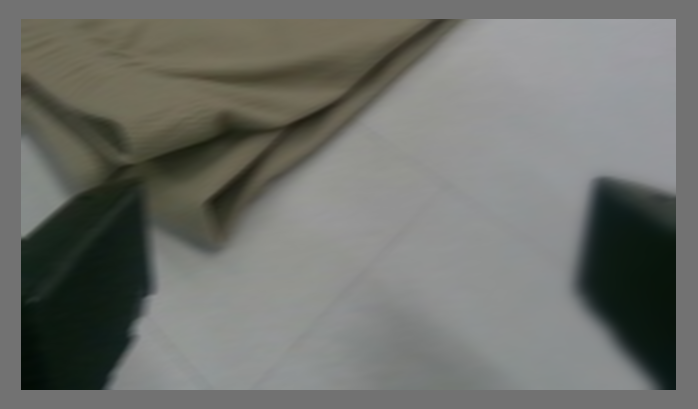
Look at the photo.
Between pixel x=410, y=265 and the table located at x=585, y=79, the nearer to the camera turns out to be pixel x=410, y=265.
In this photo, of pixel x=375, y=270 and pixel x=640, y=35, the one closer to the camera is pixel x=375, y=270.
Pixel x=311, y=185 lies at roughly 17.5 centimeters from the camera.
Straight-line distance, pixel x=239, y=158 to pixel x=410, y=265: 6.0 centimeters.
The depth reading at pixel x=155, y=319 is 15.4 centimeters.
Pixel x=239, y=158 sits 16.1 centimeters from the camera.
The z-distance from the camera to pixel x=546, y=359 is 14.6 centimeters.
